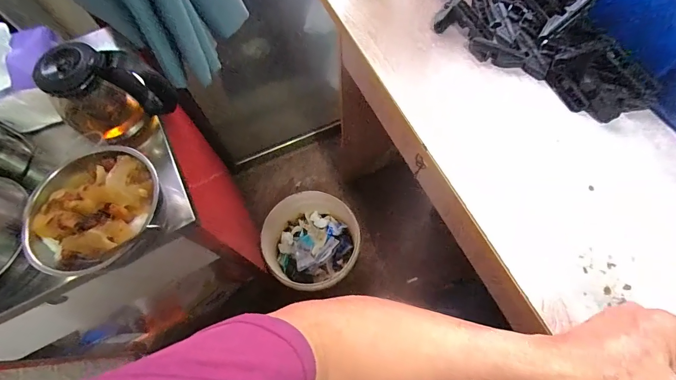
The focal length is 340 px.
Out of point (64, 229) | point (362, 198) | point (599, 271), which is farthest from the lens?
point (362, 198)

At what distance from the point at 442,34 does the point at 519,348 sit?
0.408 meters

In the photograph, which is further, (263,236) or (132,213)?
(263,236)

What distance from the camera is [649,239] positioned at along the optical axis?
1.188ft

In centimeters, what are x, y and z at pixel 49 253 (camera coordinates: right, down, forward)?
(-33.6, 7.3, 39.3)

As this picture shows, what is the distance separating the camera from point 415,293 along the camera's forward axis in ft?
3.550

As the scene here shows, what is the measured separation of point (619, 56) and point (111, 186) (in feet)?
2.080

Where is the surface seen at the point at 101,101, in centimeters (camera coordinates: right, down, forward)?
(-31.6, -11.9, 45.0)

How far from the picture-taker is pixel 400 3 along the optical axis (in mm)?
513

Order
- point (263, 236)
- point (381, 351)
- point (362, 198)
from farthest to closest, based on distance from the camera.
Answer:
point (362, 198) → point (263, 236) → point (381, 351)

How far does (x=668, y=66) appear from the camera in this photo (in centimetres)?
38.4

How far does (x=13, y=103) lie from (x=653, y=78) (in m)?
0.818

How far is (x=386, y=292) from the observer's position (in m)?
1.109

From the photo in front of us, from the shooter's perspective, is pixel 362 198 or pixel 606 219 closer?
pixel 606 219

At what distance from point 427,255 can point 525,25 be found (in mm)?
779

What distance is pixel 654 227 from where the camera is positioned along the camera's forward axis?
14.46 inches

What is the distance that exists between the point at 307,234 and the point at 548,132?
78.0 centimetres

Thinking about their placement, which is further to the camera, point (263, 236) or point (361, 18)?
point (263, 236)

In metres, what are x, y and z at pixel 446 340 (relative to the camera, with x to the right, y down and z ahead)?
(0.094, 0.131, 0.294)

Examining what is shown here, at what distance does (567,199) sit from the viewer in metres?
0.383

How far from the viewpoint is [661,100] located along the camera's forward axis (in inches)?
15.86

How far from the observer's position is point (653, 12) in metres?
0.389

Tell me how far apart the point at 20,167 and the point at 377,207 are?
920mm
